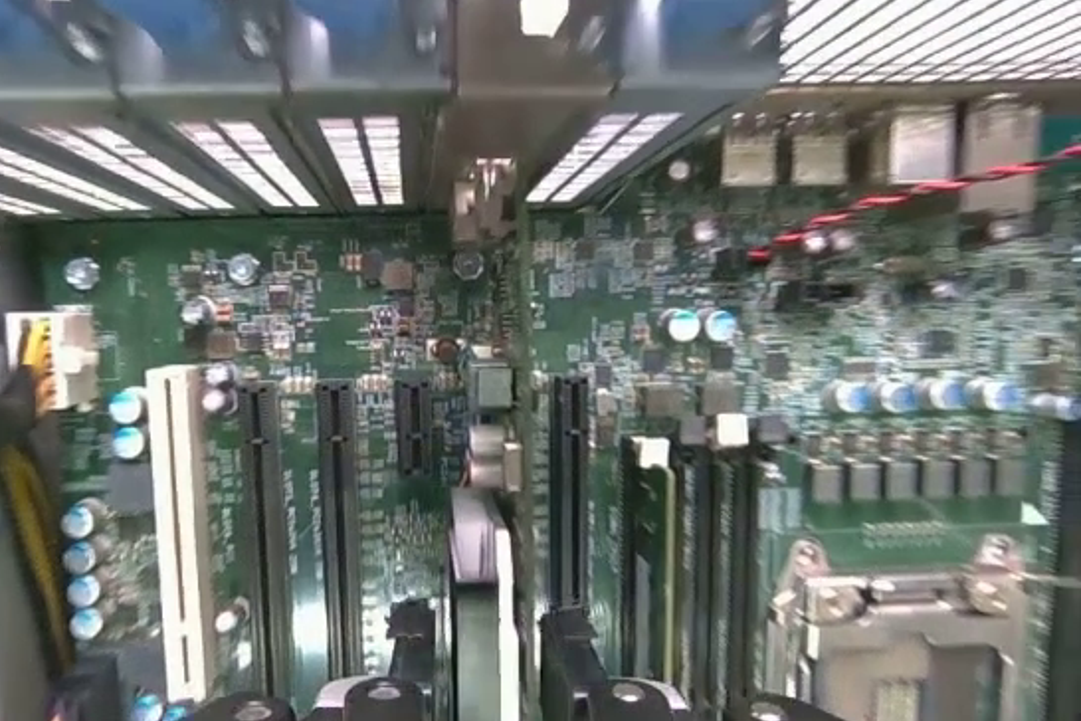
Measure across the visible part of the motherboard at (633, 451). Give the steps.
Real size ≈ 27.1 cm
Endpoints: (71, 410), (1056, 482)
Apparent size = √((1056 - 71)² + (482 - 410)²) = 988 px
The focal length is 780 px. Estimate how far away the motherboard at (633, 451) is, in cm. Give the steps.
Distance from the camera = focal length · real size / apparent size = 780 · 27.1 / 988 = 21.4 cm
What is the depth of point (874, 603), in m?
0.21
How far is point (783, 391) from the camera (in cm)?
21.1
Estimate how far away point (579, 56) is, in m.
0.10
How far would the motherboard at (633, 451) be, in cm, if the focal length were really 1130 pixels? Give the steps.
Distance from the camera = focal length · real size / apparent size = 1130 · 27.1 / 988 = 31.0 cm
